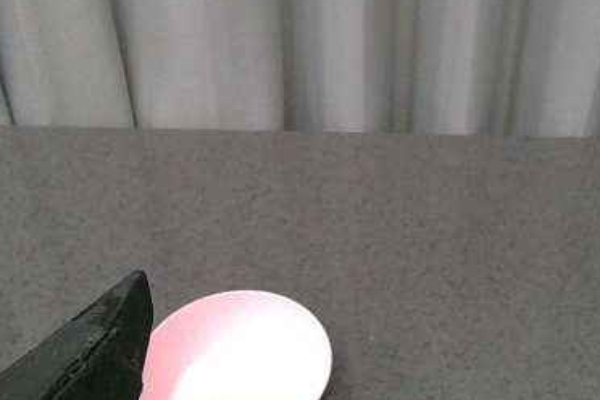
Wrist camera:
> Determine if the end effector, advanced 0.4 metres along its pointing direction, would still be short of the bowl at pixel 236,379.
nope
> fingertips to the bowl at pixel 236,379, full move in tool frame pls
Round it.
left by 9 centimetres / down by 29 centimetres / forward by 22 centimetres
